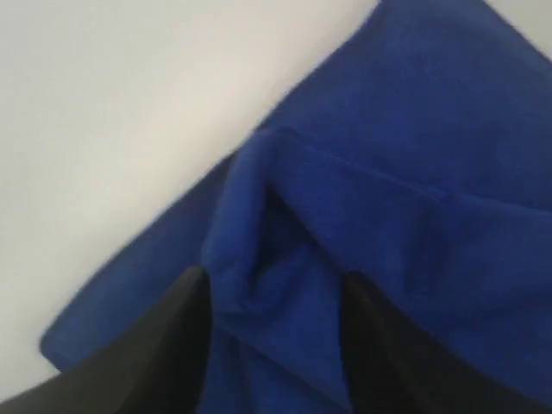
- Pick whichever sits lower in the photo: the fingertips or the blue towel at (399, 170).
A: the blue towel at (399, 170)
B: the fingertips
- B
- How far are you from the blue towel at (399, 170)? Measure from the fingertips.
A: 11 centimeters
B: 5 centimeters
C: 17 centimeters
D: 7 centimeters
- A
